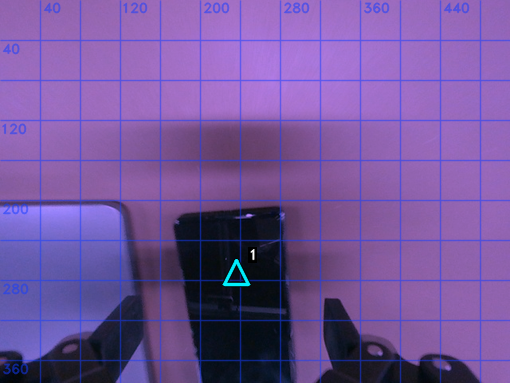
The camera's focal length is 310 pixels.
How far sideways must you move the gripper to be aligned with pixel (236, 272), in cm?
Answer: Centering the tool tip on pixel (236, 272) calls for a sideways translation of 0.2 centimetres to the left.
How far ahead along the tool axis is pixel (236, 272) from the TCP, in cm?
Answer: Pixel (236, 272) lies ahead of the gripper tips, along the gripper axis, by 3.0 centimetres.
